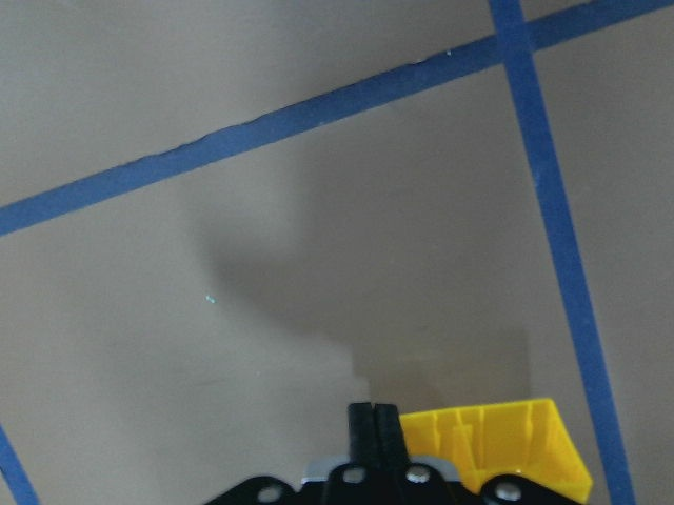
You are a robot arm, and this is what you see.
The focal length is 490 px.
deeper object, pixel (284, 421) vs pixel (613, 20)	Pixel (284, 421)
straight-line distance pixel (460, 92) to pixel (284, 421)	143 millimeters
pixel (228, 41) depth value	168 millimeters
